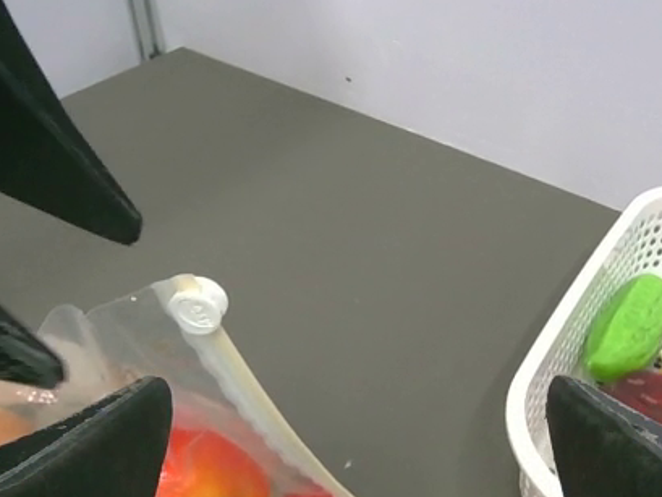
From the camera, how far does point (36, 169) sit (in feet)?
0.659

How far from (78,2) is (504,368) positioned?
72.1cm

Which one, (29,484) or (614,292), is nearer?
(29,484)

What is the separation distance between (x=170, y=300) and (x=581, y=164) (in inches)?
21.89

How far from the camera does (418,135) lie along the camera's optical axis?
0.749 metres

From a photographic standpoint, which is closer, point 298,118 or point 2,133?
point 2,133

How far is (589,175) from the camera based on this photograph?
641mm

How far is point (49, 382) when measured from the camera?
0.175 m

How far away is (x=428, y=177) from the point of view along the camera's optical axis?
68.0cm

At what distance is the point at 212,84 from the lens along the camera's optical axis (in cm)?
84.3

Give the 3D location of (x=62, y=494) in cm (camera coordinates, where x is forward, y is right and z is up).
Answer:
(9.7, -4.1, -3.8)

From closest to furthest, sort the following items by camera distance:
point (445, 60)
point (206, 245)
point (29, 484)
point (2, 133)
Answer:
point (29, 484) → point (2, 133) → point (206, 245) → point (445, 60)

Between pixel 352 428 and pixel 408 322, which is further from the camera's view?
pixel 408 322

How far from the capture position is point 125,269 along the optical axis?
569mm

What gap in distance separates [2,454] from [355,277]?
46.9 centimetres

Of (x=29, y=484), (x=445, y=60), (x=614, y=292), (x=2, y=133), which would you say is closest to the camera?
(x=29, y=484)

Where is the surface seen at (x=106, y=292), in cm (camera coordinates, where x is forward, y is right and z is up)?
(54.7, -19.0, -3.8)

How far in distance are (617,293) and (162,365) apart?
0.388 m

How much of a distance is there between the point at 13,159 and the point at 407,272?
0.401 meters

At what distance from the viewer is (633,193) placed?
2.038 ft

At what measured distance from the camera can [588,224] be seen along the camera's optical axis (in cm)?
61.9

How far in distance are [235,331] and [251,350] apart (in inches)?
0.99

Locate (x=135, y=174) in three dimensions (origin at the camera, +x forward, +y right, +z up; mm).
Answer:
(687, -204, 77)
